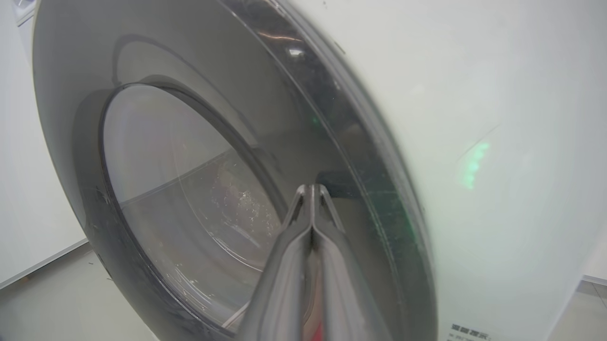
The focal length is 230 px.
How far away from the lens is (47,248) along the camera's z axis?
28.36 inches

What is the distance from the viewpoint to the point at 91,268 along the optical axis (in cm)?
79.3

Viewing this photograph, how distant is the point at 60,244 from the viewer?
75.5 centimetres

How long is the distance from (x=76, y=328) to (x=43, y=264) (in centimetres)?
32.0

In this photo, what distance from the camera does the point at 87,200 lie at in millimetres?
280

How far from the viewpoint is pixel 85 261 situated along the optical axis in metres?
0.827

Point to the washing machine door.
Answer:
[355, 141]

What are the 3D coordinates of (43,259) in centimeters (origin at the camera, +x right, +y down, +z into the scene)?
(-84.9, 24.3, 71.6)

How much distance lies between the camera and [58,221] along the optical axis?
74.1 centimetres

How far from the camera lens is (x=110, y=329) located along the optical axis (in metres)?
0.580

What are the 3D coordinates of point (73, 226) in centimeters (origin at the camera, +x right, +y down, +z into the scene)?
(-79.8, 14.2, 78.1)

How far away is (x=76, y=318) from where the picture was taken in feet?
2.000

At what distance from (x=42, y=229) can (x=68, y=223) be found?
0.071 meters
